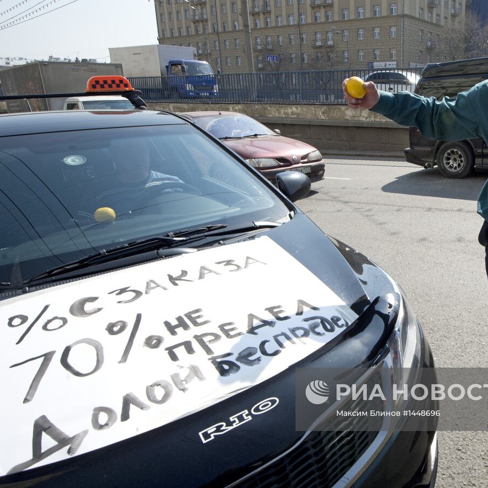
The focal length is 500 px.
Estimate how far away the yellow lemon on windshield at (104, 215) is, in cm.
231.1
